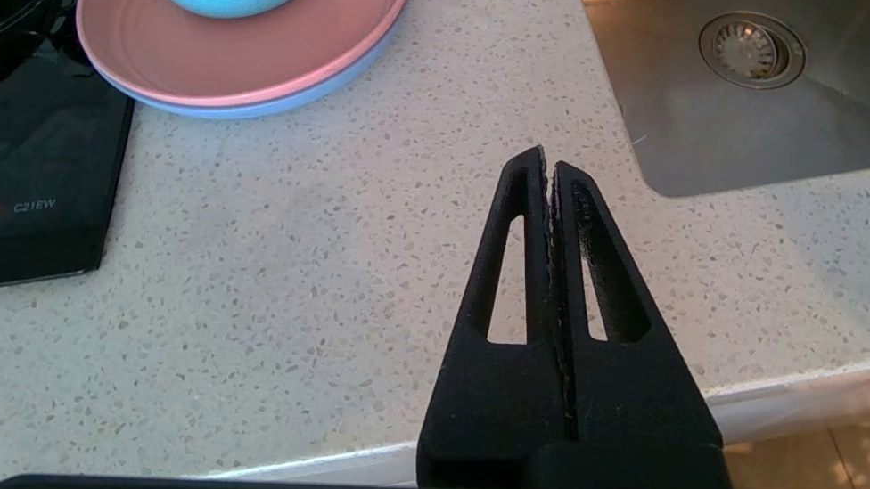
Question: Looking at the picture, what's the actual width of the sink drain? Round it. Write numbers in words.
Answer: twelve centimetres

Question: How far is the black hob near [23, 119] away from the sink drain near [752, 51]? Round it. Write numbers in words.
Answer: sixty-eight centimetres

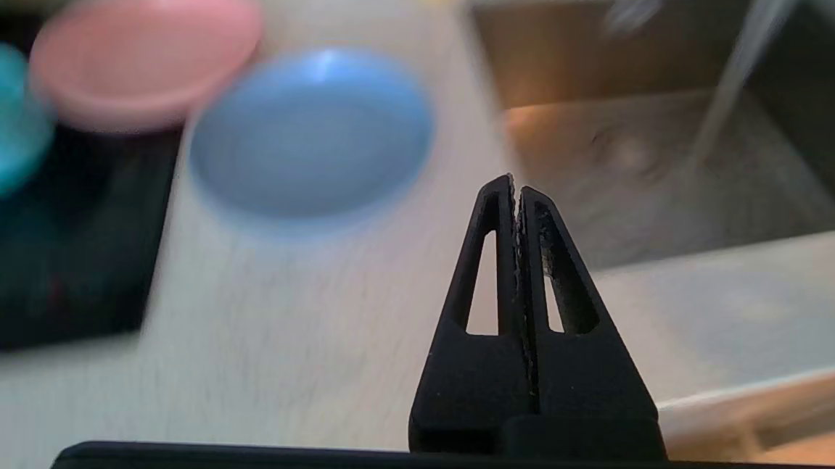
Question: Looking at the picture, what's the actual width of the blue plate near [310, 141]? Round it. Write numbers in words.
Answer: twenty centimetres

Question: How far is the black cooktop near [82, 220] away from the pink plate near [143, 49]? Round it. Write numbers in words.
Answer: twenty-one centimetres

